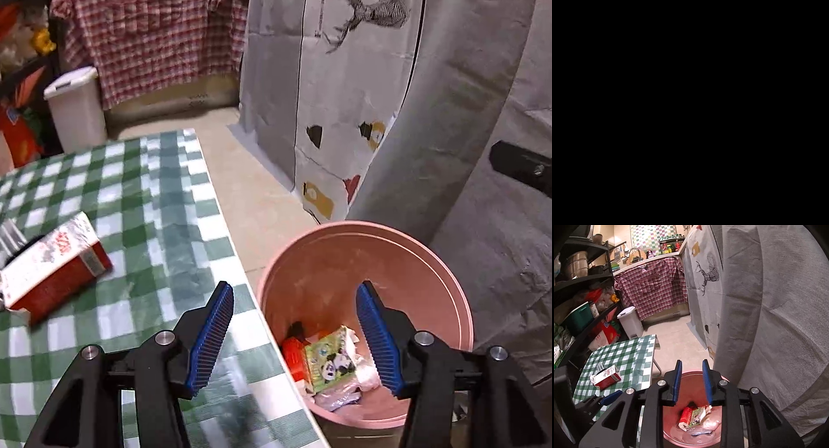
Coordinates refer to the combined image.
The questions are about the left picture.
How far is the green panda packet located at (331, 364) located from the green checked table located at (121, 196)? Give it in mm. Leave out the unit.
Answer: 363
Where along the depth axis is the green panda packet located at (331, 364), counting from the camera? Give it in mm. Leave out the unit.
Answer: 350
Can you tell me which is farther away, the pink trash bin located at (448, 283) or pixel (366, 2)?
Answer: pixel (366, 2)
